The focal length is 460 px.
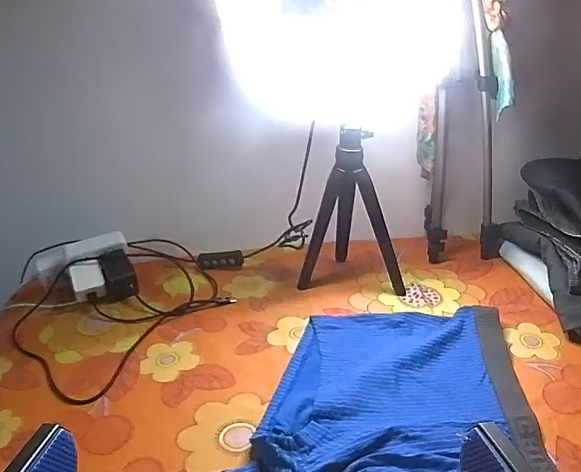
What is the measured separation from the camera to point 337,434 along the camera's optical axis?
0.328 m

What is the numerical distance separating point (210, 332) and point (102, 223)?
29.8cm

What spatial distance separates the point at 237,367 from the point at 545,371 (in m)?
0.305

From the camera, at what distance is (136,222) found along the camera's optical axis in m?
0.668

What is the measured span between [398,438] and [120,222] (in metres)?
0.520

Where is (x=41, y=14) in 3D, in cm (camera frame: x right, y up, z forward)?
(-35.4, 33.9, 54.2)

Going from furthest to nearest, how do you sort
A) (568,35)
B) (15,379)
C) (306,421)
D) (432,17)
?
(568,35)
(432,17)
(15,379)
(306,421)

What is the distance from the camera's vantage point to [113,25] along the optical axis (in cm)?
55.7

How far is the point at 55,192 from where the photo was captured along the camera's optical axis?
642 mm

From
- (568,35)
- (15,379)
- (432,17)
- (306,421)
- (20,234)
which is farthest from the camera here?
(20,234)

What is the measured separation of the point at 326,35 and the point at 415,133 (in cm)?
19.9

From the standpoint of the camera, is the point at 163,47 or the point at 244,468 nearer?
the point at 244,468

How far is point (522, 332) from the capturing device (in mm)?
442

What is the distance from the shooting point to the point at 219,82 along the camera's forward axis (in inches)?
23.42

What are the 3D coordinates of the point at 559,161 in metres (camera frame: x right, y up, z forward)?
(0.367, 0.112, 0.542)

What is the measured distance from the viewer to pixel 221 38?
0.571m

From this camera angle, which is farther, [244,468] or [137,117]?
[137,117]

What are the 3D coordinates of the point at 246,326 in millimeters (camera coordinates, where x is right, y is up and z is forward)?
(-48, -100, 497)

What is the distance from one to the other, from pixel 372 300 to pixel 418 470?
25.5 centimetres

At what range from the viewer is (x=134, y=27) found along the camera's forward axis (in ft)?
1.838

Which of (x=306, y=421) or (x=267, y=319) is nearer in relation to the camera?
(x=306, y=421)

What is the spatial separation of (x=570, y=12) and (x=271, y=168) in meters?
0.540

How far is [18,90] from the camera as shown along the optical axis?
580 mm
